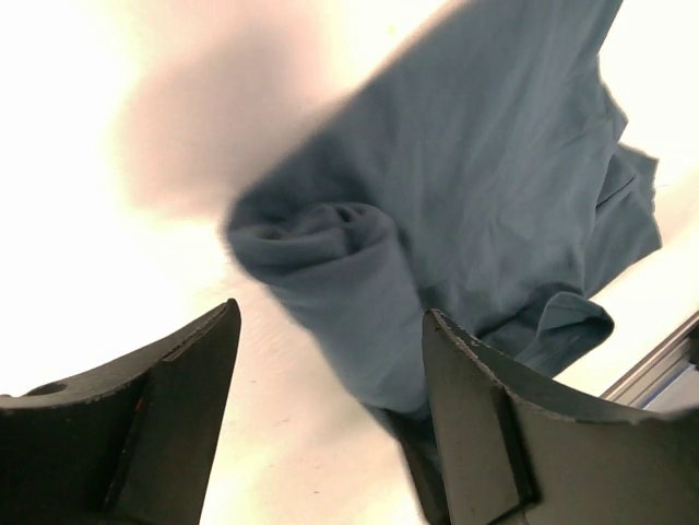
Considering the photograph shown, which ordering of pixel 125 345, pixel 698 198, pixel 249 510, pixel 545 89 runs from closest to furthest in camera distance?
pixel 125 345 → pixel 545 89 → pixel 249 510 → pixel 698 198

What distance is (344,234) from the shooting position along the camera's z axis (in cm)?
19.4

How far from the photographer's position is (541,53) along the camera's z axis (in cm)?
22.8

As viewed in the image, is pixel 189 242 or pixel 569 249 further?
pixel 569 249

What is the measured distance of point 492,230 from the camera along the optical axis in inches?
10.40

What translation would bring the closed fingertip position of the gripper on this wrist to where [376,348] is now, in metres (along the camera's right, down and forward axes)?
(0.020, 0.023, 0.062)

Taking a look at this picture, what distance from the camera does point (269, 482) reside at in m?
0.281

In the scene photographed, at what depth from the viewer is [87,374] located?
85 millimetres

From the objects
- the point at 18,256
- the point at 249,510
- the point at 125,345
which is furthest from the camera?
the point at 249,510

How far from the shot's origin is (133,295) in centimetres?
19.7

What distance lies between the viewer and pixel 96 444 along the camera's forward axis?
66 millimetres

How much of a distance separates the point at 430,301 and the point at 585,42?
0.173 m

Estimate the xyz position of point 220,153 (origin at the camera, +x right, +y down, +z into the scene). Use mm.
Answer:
(-57, -49, 189)

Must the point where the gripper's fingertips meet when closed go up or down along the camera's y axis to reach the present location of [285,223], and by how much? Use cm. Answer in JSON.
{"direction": "up", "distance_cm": 3.7}

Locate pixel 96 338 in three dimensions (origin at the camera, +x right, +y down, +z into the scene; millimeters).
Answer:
(-117, 34, 198)

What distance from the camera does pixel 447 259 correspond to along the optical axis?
10.02 inches

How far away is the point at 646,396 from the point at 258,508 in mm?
435

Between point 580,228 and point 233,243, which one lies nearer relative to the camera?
point 233,243

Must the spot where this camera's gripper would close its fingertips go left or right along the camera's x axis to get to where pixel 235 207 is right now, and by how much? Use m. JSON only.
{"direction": "left", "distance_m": 0.047}

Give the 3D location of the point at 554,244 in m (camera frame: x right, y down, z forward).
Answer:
(0.140, -0.014, 0.288)

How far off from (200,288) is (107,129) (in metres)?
0.081

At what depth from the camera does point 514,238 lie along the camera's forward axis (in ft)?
0.899

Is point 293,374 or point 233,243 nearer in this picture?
point 233,243

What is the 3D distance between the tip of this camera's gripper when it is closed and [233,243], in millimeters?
66

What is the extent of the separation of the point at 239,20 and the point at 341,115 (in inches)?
2.33

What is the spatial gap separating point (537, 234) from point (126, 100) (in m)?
0.244

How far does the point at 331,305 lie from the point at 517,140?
0.489ft
